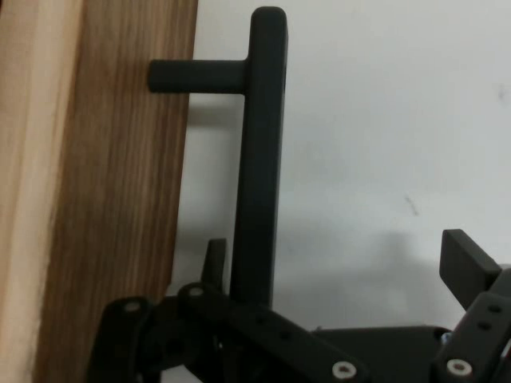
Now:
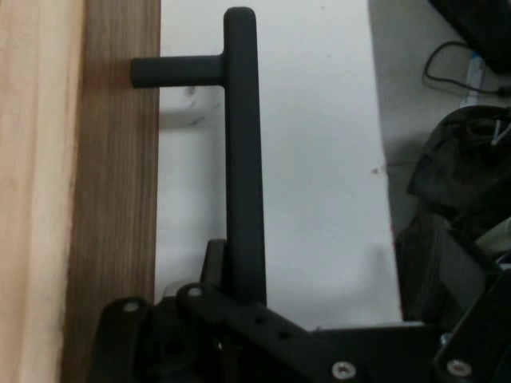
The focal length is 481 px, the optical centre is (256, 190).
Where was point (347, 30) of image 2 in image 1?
out of view
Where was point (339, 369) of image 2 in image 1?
on the gripper
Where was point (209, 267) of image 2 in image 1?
on the gripper
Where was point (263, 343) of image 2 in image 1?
on the gripper
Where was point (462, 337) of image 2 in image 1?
on the gripper
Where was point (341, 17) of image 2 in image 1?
out of view
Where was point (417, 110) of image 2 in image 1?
out of view
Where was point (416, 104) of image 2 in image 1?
out of view
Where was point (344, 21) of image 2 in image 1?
out of view
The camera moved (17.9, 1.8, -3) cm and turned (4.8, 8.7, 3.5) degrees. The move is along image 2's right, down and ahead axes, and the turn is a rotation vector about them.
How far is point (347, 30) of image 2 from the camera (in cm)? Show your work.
Match in image 1: out of view, so can't triangulate
Estimated depth ≈ 28.3 cm
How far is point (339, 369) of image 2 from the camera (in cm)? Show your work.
Match in image 1: it moves with the camera, so can't triangulate
Estimated depth ≈ 9.4 cm
